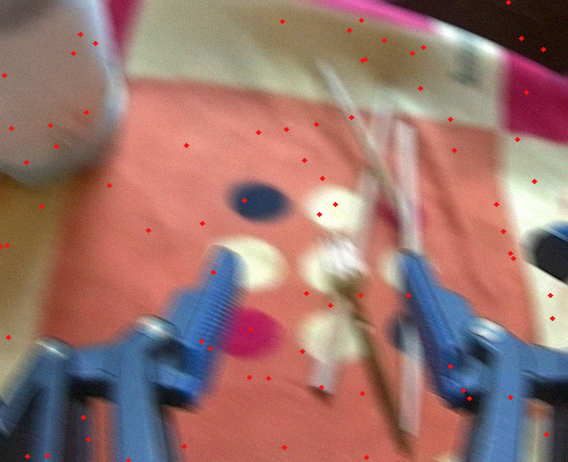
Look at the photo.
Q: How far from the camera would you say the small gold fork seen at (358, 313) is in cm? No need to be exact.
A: 21
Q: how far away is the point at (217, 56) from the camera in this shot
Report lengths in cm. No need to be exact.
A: 25
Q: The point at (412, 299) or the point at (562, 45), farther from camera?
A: point at (562, 45)
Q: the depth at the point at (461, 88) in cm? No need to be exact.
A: 28
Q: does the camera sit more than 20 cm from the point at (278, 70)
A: yes
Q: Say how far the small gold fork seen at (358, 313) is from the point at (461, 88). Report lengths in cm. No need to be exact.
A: 22
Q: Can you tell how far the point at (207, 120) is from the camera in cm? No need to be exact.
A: 24
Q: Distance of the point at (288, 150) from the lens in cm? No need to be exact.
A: 25
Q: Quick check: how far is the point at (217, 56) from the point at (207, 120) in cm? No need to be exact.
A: 5
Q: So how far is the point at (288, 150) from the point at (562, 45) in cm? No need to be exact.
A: 121
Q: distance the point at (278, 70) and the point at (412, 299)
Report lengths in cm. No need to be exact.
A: 22
